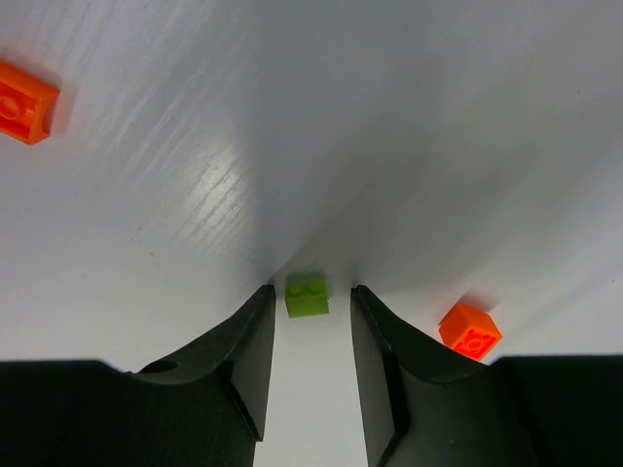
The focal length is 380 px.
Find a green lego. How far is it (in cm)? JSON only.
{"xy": [306, 299], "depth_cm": 14.4}
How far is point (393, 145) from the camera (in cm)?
11.9
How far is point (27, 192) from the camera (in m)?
0.124
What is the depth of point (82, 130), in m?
0.114
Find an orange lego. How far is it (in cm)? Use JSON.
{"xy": [26, 99], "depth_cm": 10.5}
